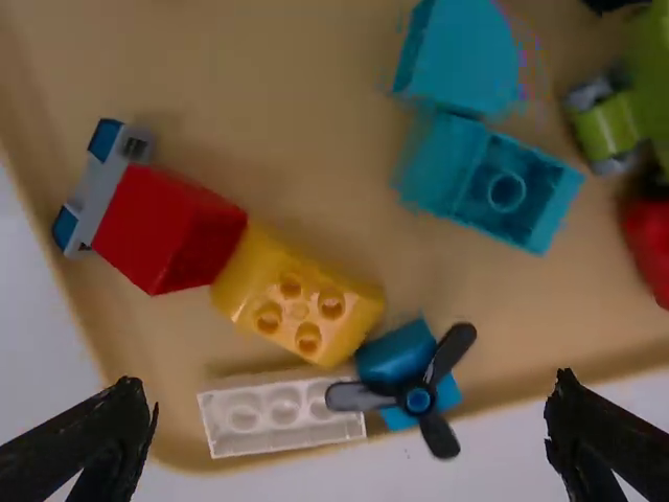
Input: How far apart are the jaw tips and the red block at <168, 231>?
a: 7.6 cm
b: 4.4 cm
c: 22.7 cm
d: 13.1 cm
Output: a
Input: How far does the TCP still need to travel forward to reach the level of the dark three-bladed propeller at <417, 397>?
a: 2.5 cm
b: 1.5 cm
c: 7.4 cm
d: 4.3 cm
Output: d
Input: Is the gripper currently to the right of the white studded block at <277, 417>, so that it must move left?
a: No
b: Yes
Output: b
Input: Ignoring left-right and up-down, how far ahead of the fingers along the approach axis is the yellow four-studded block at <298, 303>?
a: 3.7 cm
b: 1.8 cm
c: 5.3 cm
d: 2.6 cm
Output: c
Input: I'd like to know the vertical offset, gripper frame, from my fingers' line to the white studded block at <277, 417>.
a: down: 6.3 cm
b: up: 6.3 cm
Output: a
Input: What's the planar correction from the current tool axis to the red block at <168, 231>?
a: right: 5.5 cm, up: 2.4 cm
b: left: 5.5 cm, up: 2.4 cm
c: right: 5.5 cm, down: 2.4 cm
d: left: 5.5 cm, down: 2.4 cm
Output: b
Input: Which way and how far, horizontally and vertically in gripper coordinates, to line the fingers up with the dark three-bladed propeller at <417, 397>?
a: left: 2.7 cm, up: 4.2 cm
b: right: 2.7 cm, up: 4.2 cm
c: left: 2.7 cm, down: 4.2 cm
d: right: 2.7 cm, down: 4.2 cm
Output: d
